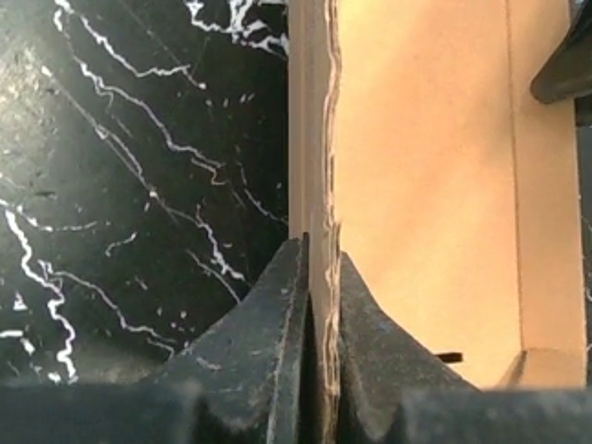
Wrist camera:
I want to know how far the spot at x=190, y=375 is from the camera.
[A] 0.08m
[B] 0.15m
A
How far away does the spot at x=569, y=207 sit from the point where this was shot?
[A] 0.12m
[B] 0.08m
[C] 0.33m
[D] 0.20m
C
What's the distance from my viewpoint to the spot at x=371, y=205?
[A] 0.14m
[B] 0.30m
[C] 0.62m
B
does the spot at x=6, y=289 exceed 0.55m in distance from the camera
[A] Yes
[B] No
B
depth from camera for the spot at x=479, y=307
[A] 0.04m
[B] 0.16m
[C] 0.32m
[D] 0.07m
C
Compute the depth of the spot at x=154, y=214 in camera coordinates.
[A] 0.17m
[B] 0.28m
B
